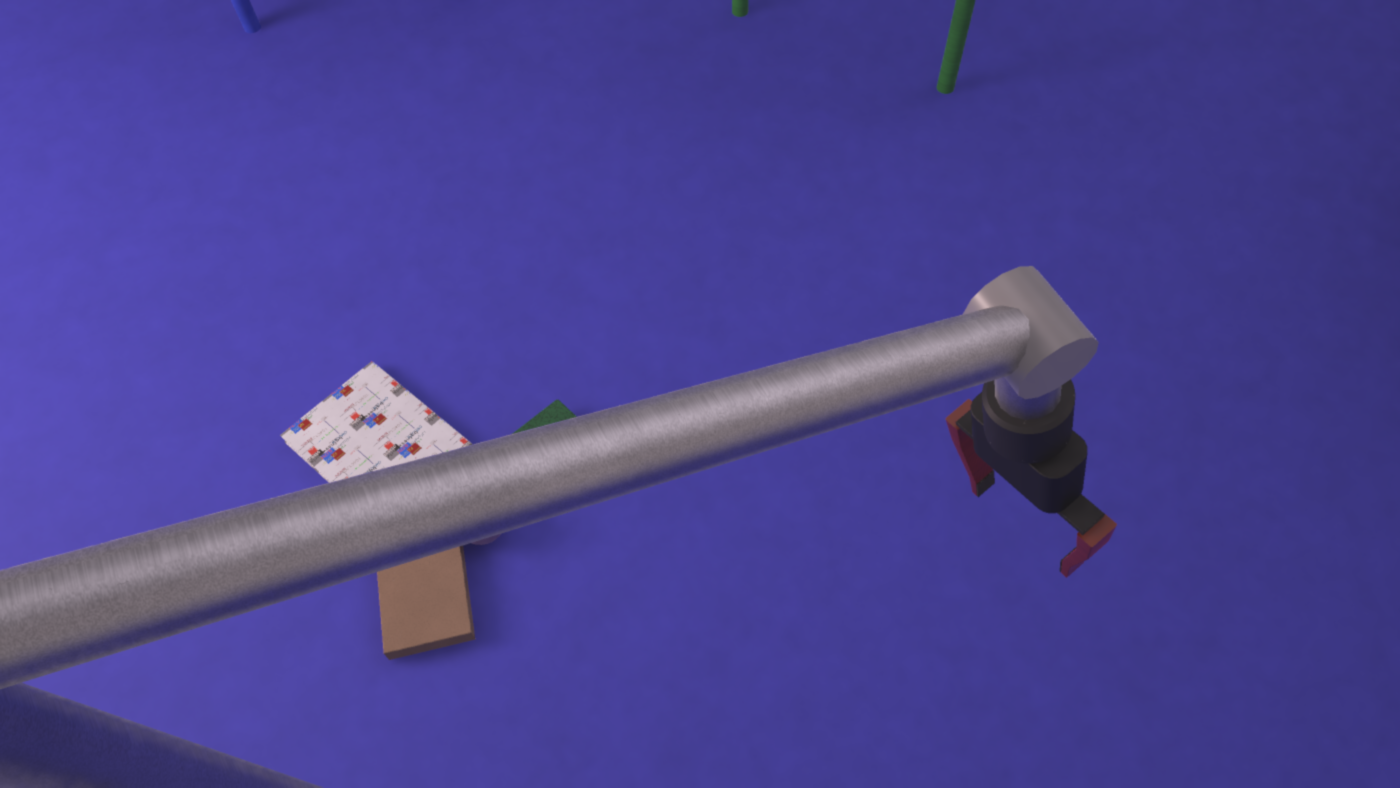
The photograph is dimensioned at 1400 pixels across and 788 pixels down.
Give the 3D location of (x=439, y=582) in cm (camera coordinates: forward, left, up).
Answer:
(117.9, 29.8, -21.6)

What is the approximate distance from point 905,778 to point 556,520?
49.1cm

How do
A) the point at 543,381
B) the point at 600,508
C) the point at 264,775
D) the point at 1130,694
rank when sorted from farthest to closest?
the point at 543,381 → the point at 600,508 → the point at 1130,694 → the point at 264,775

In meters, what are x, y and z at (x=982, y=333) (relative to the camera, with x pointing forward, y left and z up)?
(0.559, -0.153, 0.033)

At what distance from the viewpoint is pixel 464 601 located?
1.166 metres

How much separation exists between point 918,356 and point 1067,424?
0.568 feet

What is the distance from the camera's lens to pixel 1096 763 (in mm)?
1082

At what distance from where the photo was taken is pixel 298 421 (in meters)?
1.308

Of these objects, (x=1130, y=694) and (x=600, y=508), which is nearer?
(x=1130, y=694)

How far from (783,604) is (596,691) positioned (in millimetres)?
232

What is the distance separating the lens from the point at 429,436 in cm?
129.2

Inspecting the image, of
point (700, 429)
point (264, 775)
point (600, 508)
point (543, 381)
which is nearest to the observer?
point (700, 429)

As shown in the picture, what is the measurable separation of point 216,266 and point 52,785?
1183 millimetres

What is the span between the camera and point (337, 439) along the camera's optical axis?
50.88 inches

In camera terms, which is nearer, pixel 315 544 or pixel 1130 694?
pixel 315 544

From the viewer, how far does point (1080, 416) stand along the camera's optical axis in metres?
1.313

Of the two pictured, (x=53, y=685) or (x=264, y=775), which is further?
(x=53, y=685)

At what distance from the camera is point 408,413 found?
1311 mm

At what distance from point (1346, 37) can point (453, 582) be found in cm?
165.5

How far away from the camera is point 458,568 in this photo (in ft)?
3.898

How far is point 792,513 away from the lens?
4.086 feet

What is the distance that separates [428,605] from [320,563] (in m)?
0.804

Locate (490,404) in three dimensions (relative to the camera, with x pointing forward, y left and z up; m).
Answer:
(1.337, 0.272, -0.014)
